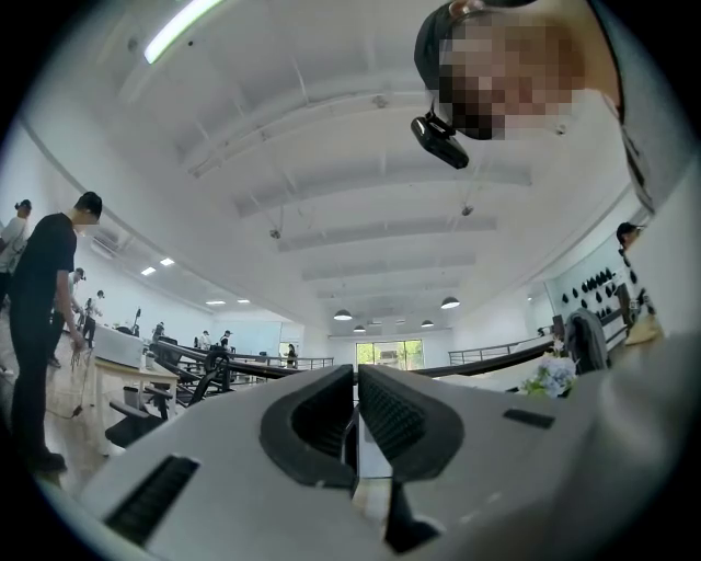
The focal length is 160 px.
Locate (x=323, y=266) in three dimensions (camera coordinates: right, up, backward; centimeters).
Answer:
(-90.0, 40.9, -500.5)

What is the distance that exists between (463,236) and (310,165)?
3.789 m

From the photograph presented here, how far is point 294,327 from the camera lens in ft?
19.300

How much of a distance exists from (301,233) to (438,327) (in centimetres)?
644.5

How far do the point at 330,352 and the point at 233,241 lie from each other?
566.0 cm

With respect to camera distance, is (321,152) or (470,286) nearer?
(321,152)

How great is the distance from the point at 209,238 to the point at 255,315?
407.7 centimetres

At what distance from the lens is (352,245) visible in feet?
13.622

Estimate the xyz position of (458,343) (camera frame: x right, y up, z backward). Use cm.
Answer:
(444.0, -267.9, -603.5)

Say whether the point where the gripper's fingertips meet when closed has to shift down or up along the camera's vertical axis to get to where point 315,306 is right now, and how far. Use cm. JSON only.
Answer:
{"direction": "down", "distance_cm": 97.1}

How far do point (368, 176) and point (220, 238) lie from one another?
10.010 feet

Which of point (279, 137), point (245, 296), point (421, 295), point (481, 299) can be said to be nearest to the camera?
point (279, 137)

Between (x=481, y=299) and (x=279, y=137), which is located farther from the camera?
(x=481, y=299)

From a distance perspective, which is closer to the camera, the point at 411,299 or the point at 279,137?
the point at 279,137

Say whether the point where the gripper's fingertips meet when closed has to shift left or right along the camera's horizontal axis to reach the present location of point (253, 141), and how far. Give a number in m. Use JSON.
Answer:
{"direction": "left", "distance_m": 1.321}

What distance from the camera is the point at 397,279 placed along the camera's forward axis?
546.2 cm

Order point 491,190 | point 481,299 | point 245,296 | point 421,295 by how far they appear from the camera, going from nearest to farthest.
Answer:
1. point 491,190
2. point 245,296
3. point 481,299
4. point 421,295

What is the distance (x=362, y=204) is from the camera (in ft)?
9.848

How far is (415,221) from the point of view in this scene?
3419mm

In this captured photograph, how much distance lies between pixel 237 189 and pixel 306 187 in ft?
4.179

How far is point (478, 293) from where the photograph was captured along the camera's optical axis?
183.65 inches

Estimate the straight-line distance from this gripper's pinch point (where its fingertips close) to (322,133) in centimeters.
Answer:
261.6

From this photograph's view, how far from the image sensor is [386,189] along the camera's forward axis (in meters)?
2.643

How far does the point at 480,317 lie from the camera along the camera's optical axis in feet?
15.242

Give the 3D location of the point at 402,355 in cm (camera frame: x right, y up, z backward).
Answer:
(211.1, -322.6, -653.7)

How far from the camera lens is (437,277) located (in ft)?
17.375

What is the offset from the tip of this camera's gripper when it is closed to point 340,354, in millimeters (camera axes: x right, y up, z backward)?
(-562, -3146, -6615)
